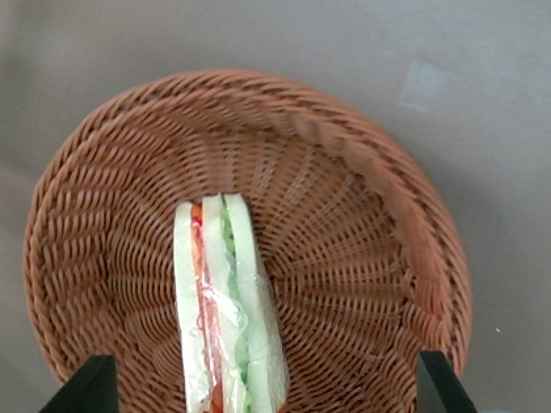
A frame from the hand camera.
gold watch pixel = not visible
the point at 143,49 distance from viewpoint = 360 mm
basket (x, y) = 404,245
